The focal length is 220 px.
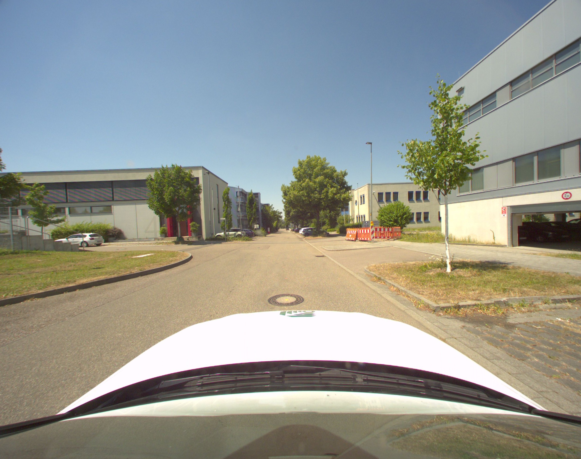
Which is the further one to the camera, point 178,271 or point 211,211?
point 211,211

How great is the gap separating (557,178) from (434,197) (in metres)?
25.1

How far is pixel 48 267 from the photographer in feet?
26.9

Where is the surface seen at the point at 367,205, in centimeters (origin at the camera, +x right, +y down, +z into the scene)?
(1181, -360, 3534)

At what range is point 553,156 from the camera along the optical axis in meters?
11.8

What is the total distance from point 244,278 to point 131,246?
22250mm

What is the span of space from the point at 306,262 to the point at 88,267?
847cm

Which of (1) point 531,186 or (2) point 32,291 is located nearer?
(2) point 32,291

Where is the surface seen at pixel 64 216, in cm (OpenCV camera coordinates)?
(-2970, -154, 2807)

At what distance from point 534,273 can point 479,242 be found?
1331cm

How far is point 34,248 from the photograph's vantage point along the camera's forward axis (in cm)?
1179

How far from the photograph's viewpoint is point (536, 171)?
14365 millimetres

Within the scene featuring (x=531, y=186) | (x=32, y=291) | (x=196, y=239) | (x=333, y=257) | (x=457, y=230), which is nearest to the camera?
(x=32, y=291)

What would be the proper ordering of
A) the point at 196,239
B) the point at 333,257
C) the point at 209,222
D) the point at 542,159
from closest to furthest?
the point at 333,257, the point at 542,159, the point at 196,239, the point at 209,222

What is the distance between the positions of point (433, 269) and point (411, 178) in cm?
265

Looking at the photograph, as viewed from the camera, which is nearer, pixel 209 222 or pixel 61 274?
pixel 61 274

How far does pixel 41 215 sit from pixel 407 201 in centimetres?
4684

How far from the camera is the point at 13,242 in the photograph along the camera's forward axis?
10.9 m

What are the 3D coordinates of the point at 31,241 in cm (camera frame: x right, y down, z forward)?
(-1410, 73, 1167)

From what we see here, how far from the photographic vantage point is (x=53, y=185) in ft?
92.2

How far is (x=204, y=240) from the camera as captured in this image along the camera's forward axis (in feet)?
94.3

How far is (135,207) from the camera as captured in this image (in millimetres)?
28325

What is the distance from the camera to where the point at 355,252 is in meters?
12.5
